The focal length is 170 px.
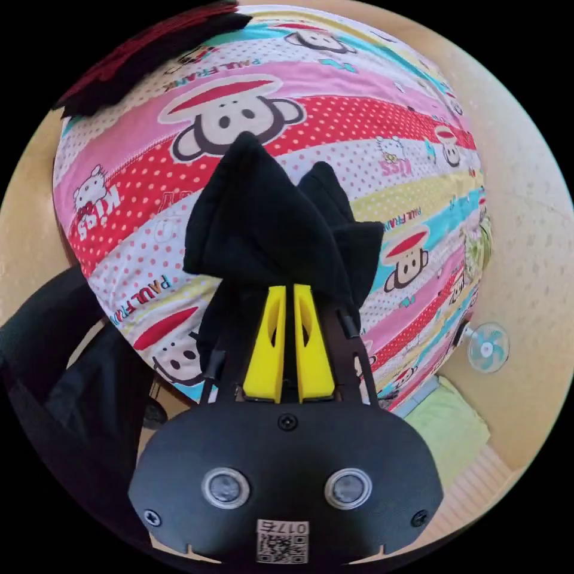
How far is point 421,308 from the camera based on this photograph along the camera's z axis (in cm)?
47.5

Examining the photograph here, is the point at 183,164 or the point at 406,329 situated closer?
the point at 183,164

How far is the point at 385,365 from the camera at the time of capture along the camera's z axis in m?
0.517

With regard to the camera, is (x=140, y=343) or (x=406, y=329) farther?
(x=406, y=329)

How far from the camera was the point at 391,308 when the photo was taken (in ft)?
1.358

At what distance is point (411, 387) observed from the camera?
0.773 m

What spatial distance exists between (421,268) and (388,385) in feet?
1.781

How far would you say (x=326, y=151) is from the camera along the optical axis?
0.687 feet

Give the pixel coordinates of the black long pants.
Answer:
(281,239)

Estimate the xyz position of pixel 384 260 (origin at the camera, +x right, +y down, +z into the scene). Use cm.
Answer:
(21.8, -7.6, 33.6)

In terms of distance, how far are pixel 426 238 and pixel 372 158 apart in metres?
0.274

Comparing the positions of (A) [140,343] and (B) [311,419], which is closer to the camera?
(B) [311,419]

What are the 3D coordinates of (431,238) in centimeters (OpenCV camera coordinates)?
(41.9, -16.2, 36.3)

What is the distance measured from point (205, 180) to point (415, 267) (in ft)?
1.698

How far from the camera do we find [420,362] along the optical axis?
2.222 ft

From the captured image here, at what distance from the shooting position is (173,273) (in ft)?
0.692

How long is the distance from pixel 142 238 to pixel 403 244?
1.678 feet

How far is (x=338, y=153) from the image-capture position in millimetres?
215
